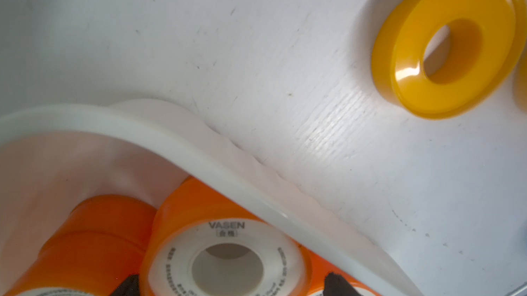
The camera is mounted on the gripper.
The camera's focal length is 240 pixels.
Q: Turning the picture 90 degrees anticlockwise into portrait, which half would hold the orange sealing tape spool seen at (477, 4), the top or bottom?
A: top
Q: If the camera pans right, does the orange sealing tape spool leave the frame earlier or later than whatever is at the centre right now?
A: later
